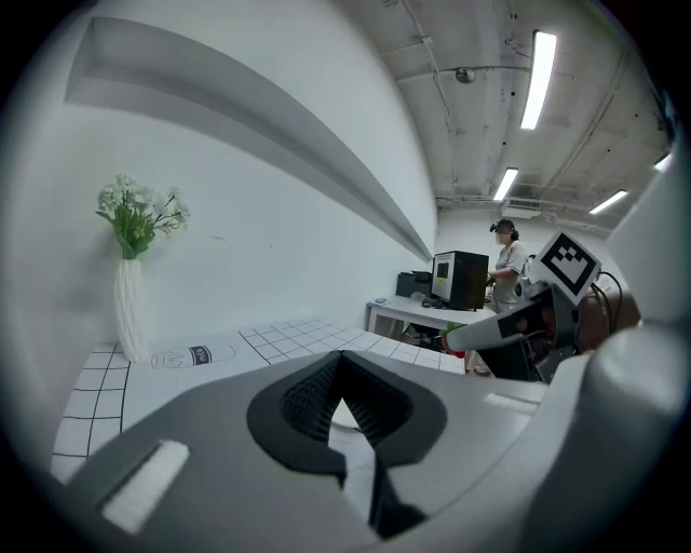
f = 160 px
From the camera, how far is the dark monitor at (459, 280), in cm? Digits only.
112.6
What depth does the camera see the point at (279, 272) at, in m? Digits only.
0.561
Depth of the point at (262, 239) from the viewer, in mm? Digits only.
495
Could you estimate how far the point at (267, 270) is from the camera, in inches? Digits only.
20.6
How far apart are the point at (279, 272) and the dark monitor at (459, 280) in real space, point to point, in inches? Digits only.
50.5
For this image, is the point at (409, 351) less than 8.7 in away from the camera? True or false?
False
